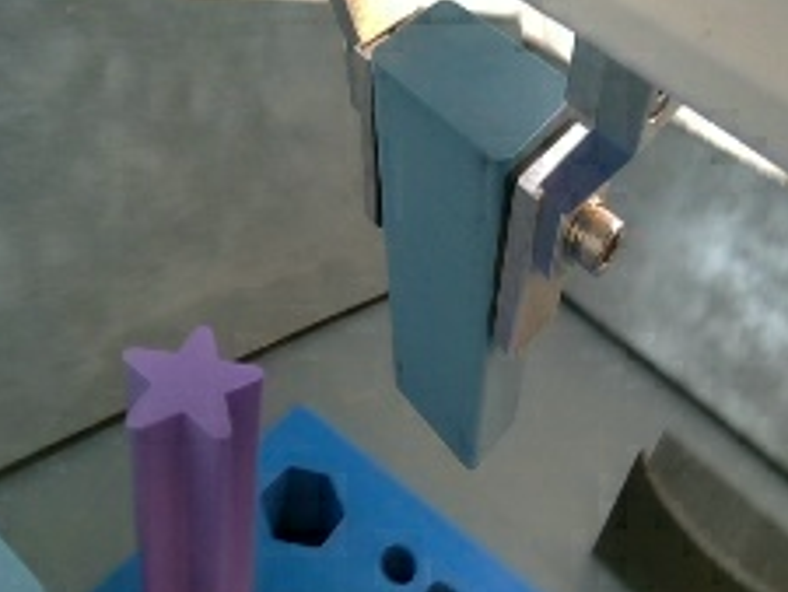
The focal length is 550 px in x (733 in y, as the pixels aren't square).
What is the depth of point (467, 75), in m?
0.124
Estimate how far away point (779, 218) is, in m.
0.555
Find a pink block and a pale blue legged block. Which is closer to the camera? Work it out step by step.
Pink block: at (194, 425), depth ≈ 16.5 cm
Pale blue legged block: at (460, 103), depth ≈ 11.9 cm
Compare the depths: 11.9 < 16.5
Closer: pale blue legged block
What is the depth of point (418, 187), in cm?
13.7
